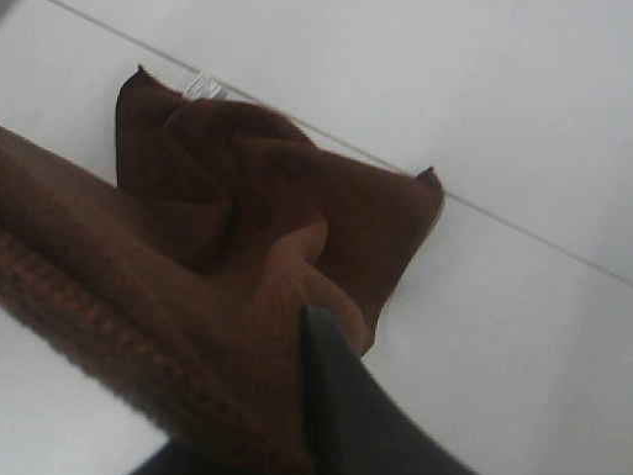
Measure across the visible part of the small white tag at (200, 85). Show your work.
True span ≈ 3.2 cm
Opposite edges: (187, 86), (222, 85)
Span in the image = sqrt((222 - 187)^2 + (86 - 85)^2) = 35 px
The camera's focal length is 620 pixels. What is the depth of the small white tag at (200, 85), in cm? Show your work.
Depth = focal length * true span / span in the image = 620 * 3.2 / 35 = 56.7 cm
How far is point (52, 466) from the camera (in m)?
0.454
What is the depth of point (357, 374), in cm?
9.1
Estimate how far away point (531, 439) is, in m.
0.483
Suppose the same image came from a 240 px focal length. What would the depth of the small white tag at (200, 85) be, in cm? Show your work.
Depth = focal length * true span / span in the image = 240 * 3.2 / 35 = 21.9 cm
